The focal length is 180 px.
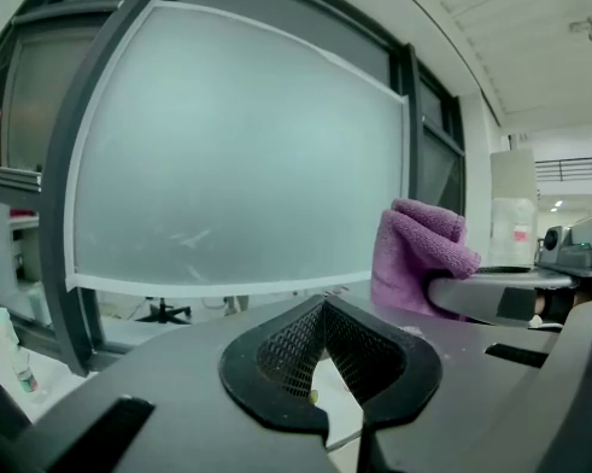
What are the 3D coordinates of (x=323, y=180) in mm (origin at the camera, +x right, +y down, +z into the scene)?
(127, -261, 812)

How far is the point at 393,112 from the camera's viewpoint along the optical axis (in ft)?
3.05

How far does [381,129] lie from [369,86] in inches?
11.55

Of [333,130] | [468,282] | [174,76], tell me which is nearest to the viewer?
[468,282]

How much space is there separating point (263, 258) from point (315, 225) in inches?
10.81

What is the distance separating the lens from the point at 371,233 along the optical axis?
0.98 metres

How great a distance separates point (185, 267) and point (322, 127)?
843 millimetres

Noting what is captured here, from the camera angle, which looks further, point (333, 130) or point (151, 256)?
point (333, 130)

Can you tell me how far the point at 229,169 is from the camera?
2.130ft

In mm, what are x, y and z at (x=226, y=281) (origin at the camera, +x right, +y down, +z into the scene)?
(-278, 183, 717)

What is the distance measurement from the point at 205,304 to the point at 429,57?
2.83m

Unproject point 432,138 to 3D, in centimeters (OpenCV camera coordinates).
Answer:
(108.6, -76.3, 107.8)

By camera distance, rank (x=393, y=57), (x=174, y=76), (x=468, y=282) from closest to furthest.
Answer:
1. (x=468, y=282)
2. (x=174, y=76)
3. (x=393, y=57)

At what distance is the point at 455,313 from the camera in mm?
104

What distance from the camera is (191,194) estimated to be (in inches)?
24.18

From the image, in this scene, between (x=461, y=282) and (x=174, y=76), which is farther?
(x=174, y=76)

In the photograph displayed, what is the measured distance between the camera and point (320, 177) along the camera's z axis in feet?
2.63

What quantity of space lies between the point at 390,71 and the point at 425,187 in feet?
3.23

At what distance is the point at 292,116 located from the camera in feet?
2.29

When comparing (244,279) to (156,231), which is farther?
(244,279)

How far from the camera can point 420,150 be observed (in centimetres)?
91.5

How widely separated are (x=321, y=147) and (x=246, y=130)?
34.8cm

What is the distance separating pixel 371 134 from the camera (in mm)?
883
